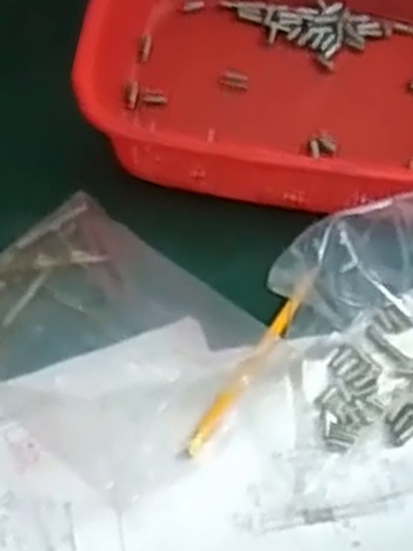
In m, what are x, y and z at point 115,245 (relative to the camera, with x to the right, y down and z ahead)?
(-0.056, -0.018, 0.638)

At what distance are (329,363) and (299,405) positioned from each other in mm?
32

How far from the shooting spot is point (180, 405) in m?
0.587

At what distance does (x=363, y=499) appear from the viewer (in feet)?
1.846

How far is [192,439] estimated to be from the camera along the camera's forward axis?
57.6cm

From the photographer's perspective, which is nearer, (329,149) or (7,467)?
(7,467)

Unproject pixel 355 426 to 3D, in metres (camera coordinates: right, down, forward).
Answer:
(0.086, 0.087, 0.581)

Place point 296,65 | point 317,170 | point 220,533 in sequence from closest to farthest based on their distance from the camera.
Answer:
point 220,533 < point 317,170 < point 296,65

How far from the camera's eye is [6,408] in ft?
1.942

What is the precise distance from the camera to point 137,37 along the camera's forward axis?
71.1 centimetres

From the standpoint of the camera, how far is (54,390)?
0.598 metres

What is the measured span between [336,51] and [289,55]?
3.2cm

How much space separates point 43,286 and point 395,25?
30.8cm

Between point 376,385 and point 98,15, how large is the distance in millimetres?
288

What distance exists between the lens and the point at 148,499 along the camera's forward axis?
22.05 inches

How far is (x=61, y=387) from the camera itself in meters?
0.599

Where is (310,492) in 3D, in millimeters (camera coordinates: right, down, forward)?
(58, 122, 564)

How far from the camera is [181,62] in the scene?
71.6 centimetres

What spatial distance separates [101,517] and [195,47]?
0.338m

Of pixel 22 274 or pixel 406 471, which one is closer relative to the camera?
pixel 406 471

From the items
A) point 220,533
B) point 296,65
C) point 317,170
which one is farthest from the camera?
point 296,65

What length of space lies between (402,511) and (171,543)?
13.1 cm

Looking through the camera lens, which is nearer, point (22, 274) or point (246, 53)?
point (22, 274)
